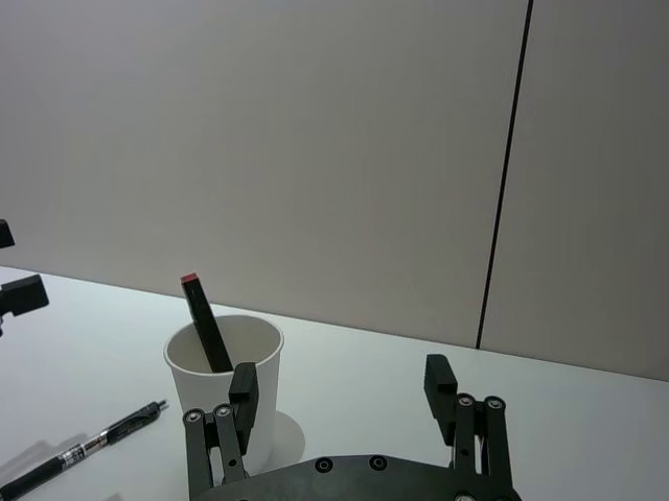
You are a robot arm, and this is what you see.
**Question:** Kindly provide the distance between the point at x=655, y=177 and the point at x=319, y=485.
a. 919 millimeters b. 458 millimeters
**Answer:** b

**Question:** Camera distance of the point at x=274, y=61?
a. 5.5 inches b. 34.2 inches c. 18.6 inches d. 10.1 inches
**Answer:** c

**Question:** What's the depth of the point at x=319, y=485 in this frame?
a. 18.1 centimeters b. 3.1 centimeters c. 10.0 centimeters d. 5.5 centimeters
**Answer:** c

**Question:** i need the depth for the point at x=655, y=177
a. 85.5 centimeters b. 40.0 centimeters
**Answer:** b

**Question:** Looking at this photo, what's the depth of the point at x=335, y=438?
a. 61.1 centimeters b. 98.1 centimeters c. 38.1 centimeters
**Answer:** c

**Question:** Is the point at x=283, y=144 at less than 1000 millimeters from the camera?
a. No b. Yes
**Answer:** b

